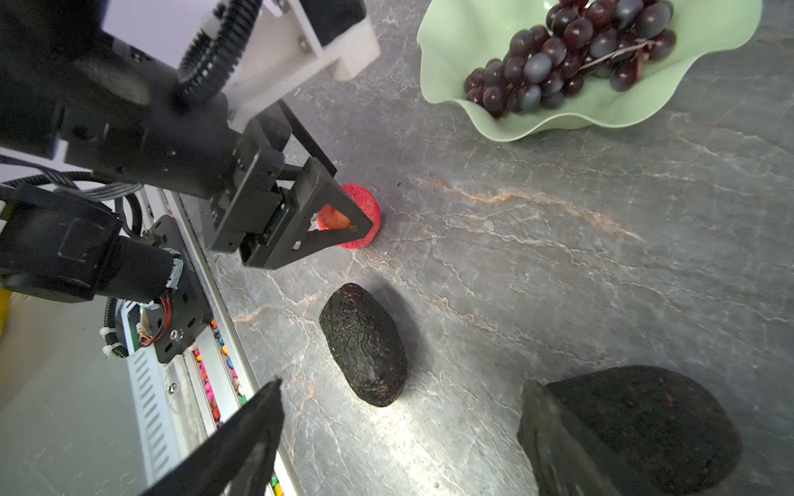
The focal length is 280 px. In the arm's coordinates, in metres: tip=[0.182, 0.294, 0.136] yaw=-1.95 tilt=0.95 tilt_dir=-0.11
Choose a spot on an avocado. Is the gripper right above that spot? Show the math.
Avocado: at (644, 428)
Where the gripper would land: (459, 385)
Offset right in the picture ≈ 0.091 m
Offset up in the picture ≈ -0.015 m
Picture right, in the arm's axes = (cos(yaw), sin(yaw)) = (cos(-1.95), sin(-1.95)) = (-0.370, -0.929)
Picture up, in the arm's axes = (-sin(yaw), cos(yaw)) = (0.929, -0.370)
Move = offset right · picture right + offset up · picture up = 0.091 · (-0.370, -0.929) + (-0.015) · (0.929, -0.370) = (-0.048, -0.079) m
Goal = tip + move = (0.182, 0.294) + (-0.048, -0.079) = (0.134, 0.215) m
Length of the move = √((-0.048)² + (-0.079)²) = 0.092 m
Lined up (within 0.02 m)? 0.092 ≥ 0.02, so no
